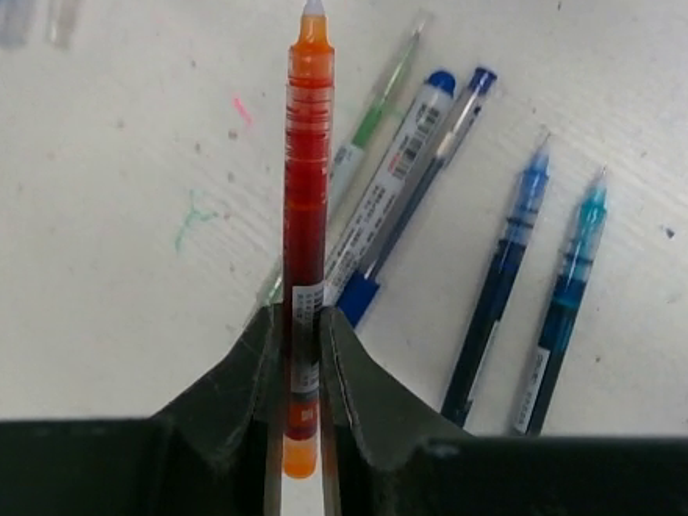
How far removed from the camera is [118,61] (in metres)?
0.243

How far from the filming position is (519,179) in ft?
0.704

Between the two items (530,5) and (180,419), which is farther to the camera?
(530,5)

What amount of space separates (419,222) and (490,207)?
0.082 ft

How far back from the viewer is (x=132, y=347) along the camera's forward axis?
0.253m

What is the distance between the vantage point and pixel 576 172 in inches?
8.32

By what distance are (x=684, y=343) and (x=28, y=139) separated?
264 millimetres

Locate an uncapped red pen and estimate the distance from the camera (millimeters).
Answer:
[307,149], 126 millimeters

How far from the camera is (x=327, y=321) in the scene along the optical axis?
0.435 feet

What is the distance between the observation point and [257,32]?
22.9 cm

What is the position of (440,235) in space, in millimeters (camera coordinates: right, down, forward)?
(34, -8, 223)

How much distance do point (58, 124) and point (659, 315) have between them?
24.1 centimetres

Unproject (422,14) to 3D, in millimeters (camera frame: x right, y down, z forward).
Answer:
(28, -87, 216)

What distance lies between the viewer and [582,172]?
211mm

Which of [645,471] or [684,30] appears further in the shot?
[684,30]

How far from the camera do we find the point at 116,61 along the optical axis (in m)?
0.243

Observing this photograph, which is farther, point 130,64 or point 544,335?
point 130,64

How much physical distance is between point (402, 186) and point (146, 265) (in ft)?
0.361
